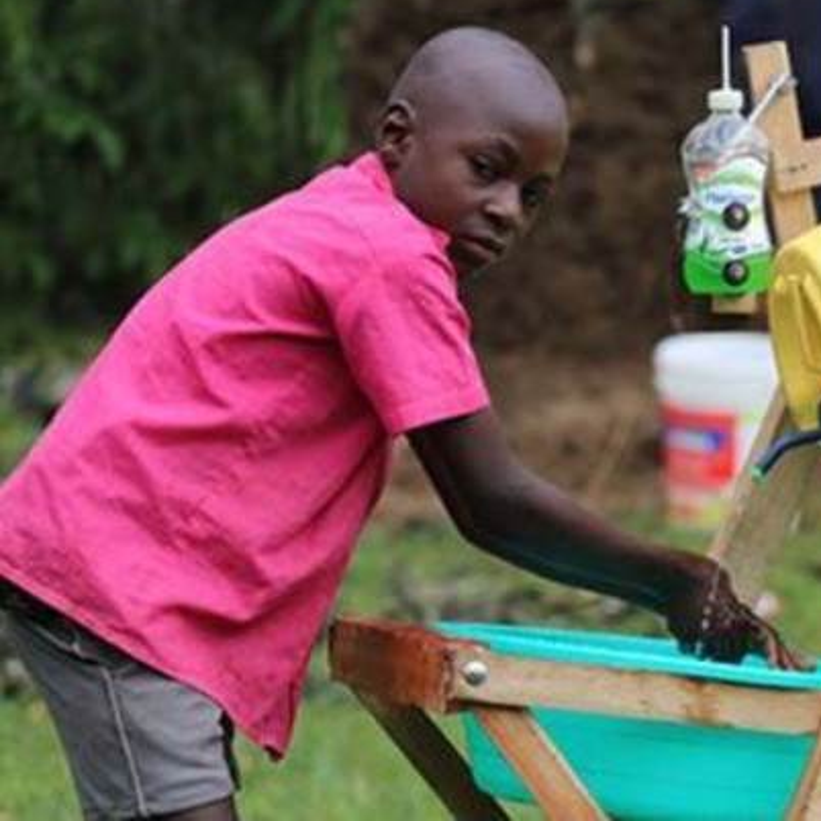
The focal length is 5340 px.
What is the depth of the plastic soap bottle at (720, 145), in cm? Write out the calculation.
Endpoints: (724, 24), (732, 299)
Physical size ≈ 36.6 cm
Size in the image = √((732 − 724)² + (299 − 24)²) = 275 px
Distance from the camera = focal length × physical size / size in the image = 5340 × 36.6 / 275 = 710.7 cm
